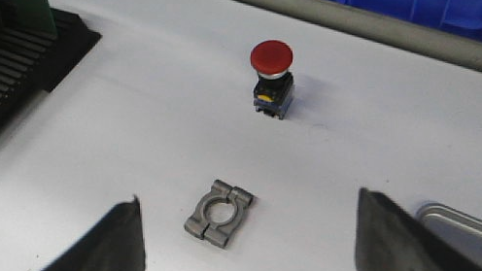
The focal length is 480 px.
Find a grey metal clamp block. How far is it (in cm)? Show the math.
Pixel: (200, 226)
Edge pixels: (202, 238), (236, 187)
Size in pixels = √((236 - 202)² + (238 - 187)²) = 61 px
Actual size ≈ 5.2 cm
Distance = focal length × actual size / size in pixels = 480 × 5.2 / 61 = 40.9 cm
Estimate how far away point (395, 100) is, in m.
0.47
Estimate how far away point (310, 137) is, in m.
0.45
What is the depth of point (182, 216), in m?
0.42
